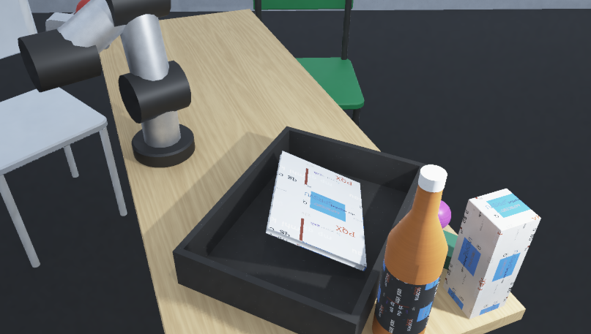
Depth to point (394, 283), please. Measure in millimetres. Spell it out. six hundred sixty-five millimetres
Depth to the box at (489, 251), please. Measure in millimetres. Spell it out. seven hundred six millimetres
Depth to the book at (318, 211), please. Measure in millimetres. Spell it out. eight hundred eighty-two millimetres
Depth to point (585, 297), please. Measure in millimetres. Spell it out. one thousand eight hundred thirty-eight millimetres
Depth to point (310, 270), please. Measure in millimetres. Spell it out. eight hundred fifty-six millimetres
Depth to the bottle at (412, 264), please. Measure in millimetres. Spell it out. six hundred twenty-nine millimetres
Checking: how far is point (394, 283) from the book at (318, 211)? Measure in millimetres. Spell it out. two hundred forty-seven millimetres
